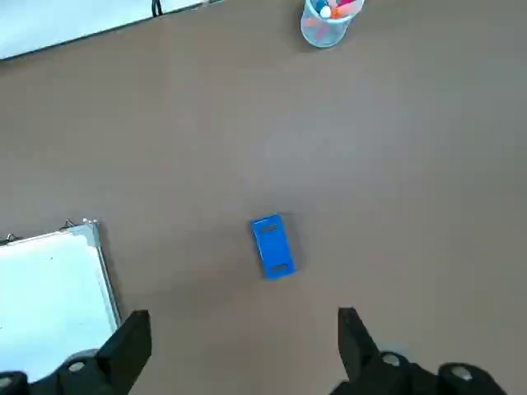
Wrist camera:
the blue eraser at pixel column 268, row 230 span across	5 centimetres
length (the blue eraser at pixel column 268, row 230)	11 centimetres
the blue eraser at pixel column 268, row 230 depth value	55 centimetres
